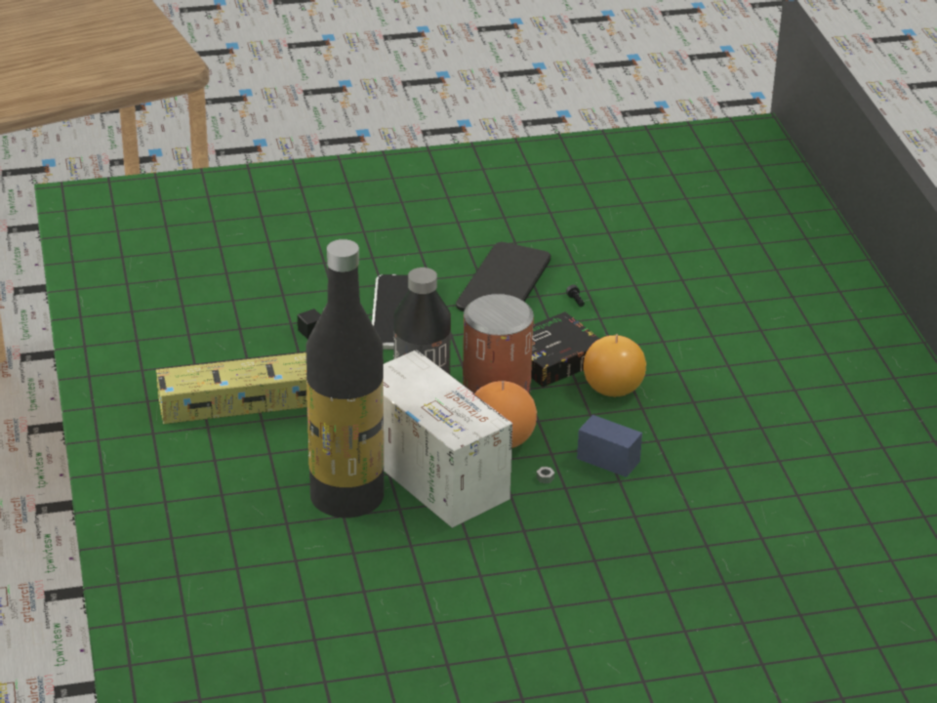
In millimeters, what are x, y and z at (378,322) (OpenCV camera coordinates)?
(-102, -33, 2542)

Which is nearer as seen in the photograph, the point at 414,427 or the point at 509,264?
the point at 414,427

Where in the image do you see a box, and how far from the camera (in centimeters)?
(558, 349), 247.5 centimeters

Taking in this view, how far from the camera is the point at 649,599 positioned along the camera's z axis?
7.161 ft

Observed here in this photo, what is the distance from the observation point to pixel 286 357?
243.3 centimetres

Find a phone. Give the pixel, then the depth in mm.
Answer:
(506,273), 2628 mm

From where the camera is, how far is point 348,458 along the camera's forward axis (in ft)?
7.315

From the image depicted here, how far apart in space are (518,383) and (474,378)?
47mm

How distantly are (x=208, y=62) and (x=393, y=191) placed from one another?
194.6 centimetres

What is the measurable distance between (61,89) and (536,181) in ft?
3.597

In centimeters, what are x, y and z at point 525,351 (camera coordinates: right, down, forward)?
(6.1, -0.1, 238.7)

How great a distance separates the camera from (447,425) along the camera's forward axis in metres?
2.240

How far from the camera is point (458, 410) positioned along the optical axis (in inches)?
88.98

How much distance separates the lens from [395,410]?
2.271 meters

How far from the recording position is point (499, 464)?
226.3cm

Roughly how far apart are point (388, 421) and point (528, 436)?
0.525ft

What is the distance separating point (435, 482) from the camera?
7.407ft

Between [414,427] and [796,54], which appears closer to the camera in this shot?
[414,427]

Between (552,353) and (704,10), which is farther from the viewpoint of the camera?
(704,10)
